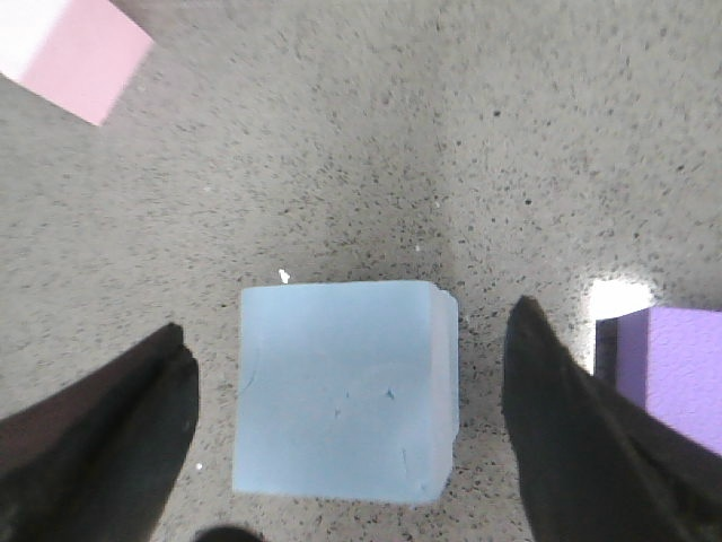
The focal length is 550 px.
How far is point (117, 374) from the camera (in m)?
0.087
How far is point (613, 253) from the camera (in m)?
0.251
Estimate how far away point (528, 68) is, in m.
0.275
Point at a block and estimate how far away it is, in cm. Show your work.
Pixel: (350, 386)
Endpoints: (343, 498), (353, 283)
Span in pixels = √((353 - 343)² + (498 - 283)²) = 215 px
True span ≈ 5.7 cm
Distance from the camera = focal length · true span / span in pixels = 550 · 5.7 / 215 = 14.6 cm
